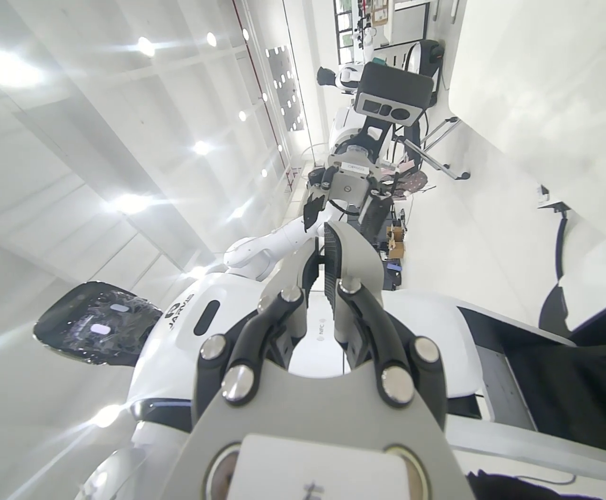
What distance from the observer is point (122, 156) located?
3.583 meters

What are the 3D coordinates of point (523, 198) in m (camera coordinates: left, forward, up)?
(-1.127, 1.174, 0.196)

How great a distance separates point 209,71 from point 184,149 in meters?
2.016

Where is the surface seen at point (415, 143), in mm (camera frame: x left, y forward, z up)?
(-837, 1858, 797)

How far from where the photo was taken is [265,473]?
0.044 meters

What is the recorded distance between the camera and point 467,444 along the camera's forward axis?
292mm

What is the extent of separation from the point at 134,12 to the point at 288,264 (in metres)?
6.065

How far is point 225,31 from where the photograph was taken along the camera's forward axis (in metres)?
5.186

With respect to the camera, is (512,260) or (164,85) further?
(164,85)

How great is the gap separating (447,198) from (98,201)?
16.368ft

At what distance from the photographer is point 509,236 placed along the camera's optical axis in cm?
129.7

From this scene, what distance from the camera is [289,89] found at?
20.714 feet

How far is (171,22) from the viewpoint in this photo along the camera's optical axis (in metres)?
4.116

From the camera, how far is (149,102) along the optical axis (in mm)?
3879

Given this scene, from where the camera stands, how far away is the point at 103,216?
11.224 feet

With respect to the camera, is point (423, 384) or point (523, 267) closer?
point (423, 384)

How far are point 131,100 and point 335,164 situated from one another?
5.188 meters

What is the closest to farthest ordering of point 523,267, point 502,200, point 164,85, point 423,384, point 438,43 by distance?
point 423,384, point 523,267, point 502,200, point 438,43, point 164,85

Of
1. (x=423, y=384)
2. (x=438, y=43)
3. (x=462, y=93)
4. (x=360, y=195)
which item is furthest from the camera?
(x=438, y=43)

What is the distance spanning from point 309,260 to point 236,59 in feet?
24.318

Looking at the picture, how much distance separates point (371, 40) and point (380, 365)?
3.023 m

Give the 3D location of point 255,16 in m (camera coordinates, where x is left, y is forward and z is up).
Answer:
(1.675, 5.417, 5.568)

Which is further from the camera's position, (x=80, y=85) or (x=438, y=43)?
(x=80, y=85)
